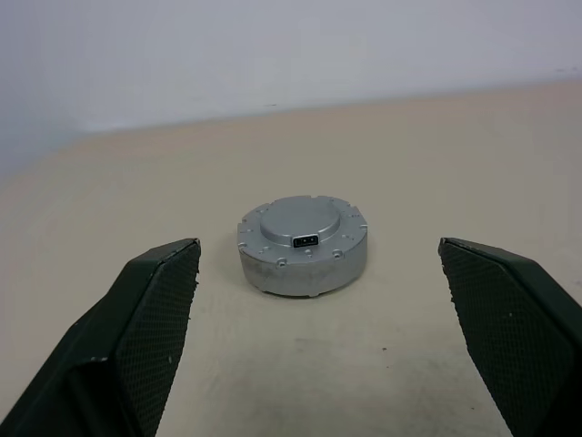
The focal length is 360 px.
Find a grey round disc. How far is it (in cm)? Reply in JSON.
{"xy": [302, 243], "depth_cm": 21.8}
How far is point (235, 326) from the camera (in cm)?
20.6
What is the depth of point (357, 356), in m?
0.178
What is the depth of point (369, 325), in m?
0.195
